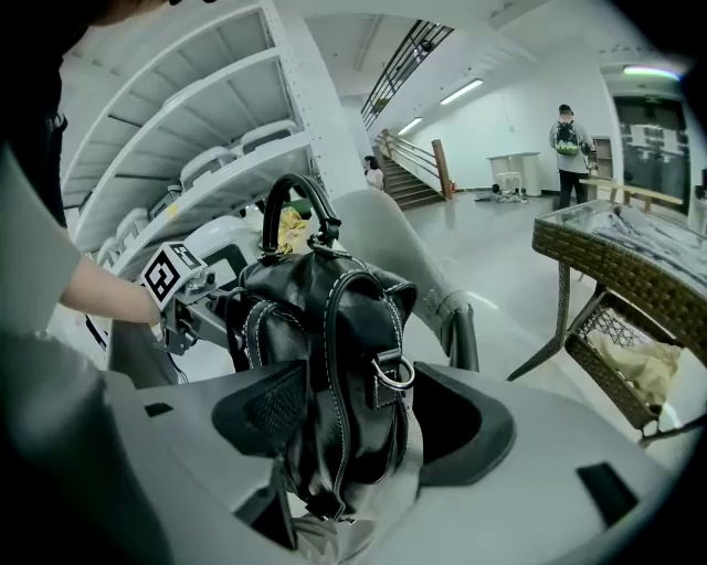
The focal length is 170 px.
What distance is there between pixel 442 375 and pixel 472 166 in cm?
463.0

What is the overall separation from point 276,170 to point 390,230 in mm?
637

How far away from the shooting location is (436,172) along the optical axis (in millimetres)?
3176

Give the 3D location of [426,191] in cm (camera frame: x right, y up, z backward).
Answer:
(165.6, 207.0, -331.4)

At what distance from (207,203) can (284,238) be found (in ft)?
1.389

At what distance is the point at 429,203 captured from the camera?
10.543ft

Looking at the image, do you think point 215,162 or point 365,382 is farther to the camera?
point 215,162

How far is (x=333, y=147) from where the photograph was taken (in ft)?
1.585

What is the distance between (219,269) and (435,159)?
13.540 feet

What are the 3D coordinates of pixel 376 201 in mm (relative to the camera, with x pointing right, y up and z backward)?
(49, 177, -339)

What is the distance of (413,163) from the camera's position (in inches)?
141.64

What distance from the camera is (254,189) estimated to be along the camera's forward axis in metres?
0.797

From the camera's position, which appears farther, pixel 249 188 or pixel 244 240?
pixel 249 188

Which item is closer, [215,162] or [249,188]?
[215,162]

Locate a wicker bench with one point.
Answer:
(619, 259)

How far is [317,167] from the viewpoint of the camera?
18.87 inches

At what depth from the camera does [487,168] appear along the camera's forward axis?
252.6 centimetres

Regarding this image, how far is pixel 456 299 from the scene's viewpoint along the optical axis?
18.6 cm
